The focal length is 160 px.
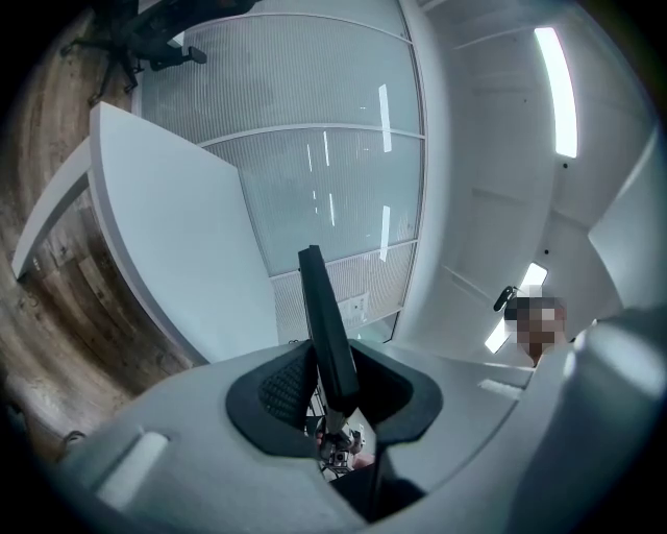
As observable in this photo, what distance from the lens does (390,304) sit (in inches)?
85.48

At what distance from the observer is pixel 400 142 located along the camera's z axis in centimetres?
117.3

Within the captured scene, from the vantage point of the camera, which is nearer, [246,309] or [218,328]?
[218,328]

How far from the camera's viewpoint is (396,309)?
7.559ft

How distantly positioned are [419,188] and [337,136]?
102.0 cm

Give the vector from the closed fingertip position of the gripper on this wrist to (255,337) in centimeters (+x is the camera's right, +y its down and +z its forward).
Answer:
(-32.8, 23.6, 45.3)

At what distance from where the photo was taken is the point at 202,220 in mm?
360

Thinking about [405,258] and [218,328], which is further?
[405,258]

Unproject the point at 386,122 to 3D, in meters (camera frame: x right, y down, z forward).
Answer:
(0.438, -1.240, 1.045)

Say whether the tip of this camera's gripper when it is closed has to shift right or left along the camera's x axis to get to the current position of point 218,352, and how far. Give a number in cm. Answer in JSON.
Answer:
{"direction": "left", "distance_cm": 27.2}

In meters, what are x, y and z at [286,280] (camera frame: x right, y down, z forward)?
(-0.455, 0.132, 1.413)

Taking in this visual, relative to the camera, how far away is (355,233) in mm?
1454

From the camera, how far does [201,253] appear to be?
33.1 centimetres

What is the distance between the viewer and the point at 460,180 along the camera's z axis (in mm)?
1639

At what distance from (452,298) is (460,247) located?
0.876 metres

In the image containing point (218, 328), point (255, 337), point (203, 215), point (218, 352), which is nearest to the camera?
point (218, 352)

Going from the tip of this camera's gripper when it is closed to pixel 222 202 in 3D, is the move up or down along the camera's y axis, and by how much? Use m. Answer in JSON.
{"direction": "up", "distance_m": 0.312}

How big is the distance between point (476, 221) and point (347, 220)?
2.087m

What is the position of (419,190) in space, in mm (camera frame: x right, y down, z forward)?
(908, -816, 1487)

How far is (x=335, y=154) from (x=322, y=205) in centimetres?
41.6

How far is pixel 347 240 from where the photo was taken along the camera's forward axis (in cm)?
145.6

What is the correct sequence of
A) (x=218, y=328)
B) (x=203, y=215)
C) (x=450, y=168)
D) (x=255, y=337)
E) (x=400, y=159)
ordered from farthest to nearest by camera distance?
(x=450, y=168) > (x=400, y=159) > (x=255, y=337) > (x=203, y=215) > (x=218, y=328)

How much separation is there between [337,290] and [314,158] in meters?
1.270

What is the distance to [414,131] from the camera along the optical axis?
1.154 meters

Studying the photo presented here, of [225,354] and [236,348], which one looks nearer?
[225,354]

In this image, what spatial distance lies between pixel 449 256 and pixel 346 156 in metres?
2.184

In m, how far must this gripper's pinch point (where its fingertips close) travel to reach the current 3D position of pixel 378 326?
2.614
